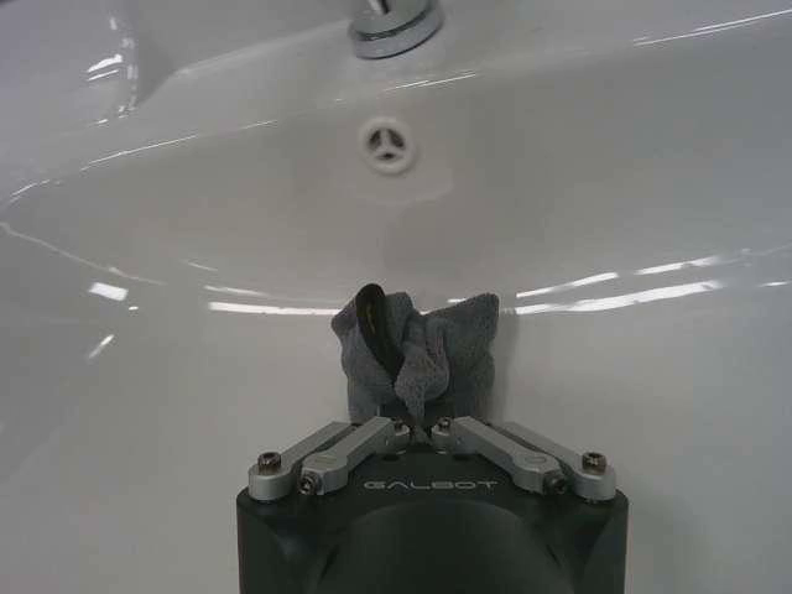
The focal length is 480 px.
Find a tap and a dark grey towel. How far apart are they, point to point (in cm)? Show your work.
Tap: at (389, 27), depth: about 23.2 cm
Dark grey towel: at (443, 343), depth: about 21.3 cm
Difference in the image plane: about 15.3 cm
Depth difference = 23.2 - 21.3 = 1.9 cm
Total distance = sqrt(difference in the image plane^2 + depth difference^2) = sqrt(15.3^2 + 1.9^2) = 15.4 cm
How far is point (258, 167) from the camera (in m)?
0.26
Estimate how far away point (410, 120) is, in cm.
22.0
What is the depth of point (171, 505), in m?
0.26
